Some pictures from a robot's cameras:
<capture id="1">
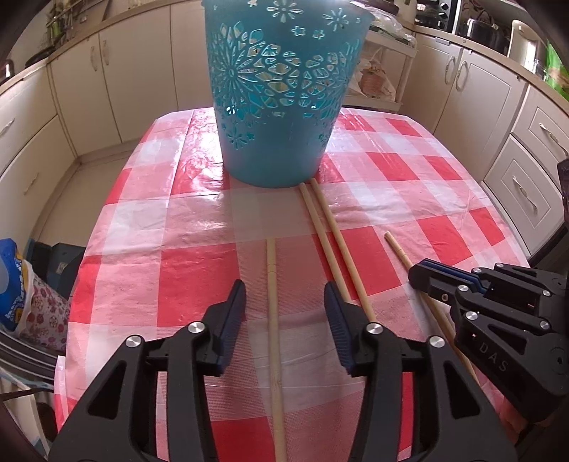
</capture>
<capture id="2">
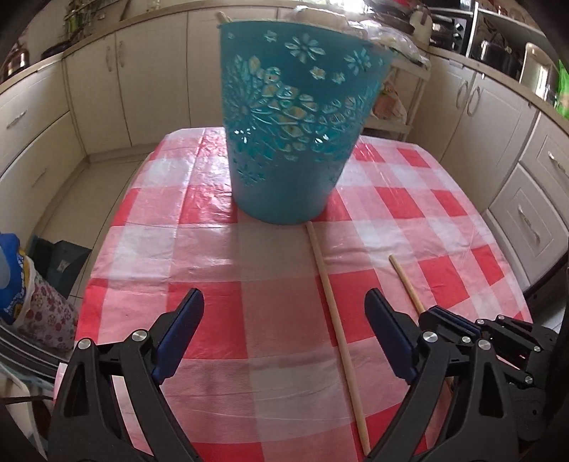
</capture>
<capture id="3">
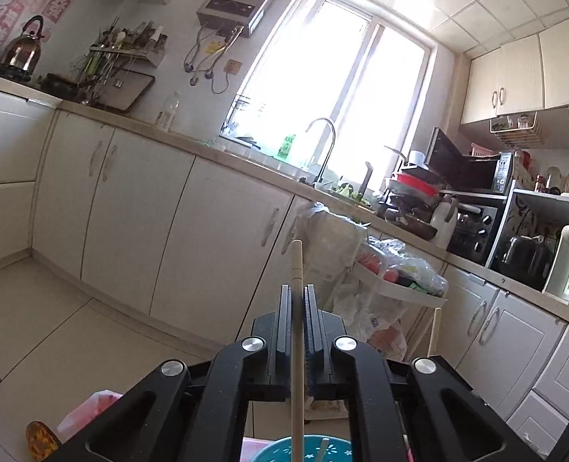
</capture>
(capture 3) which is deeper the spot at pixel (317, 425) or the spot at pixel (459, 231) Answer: the spot at pixel (459, 231)
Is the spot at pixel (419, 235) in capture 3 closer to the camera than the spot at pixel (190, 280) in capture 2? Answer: no
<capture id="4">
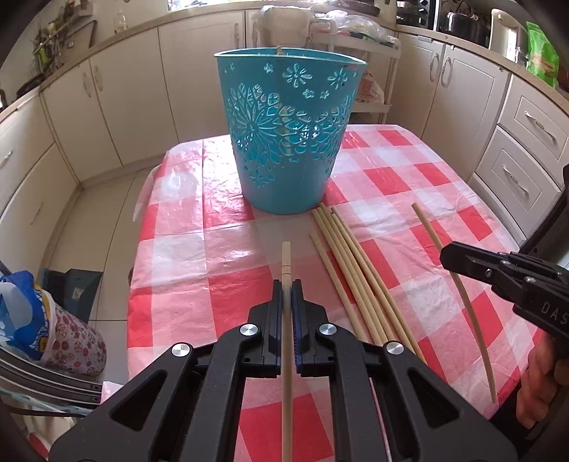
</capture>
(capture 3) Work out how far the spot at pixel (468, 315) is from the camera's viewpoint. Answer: 0.763 m
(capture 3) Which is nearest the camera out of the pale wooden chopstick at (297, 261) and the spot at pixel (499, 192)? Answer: the pale wooden chopstick at (297, 261)
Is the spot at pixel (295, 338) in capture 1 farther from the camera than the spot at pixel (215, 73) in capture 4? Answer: no
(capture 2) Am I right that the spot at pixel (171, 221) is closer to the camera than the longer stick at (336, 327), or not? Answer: no
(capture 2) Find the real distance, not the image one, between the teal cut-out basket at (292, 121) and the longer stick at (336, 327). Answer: 0.135 m
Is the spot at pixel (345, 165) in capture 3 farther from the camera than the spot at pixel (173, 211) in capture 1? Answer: yes
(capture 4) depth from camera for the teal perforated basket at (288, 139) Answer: 0.157 m
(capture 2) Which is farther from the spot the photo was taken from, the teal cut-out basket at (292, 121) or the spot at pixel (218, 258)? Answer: the spot at pixel (218, 258)
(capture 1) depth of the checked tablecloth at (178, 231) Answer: 0.151 m
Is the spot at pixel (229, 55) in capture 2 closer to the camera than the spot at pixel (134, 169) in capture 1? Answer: yes
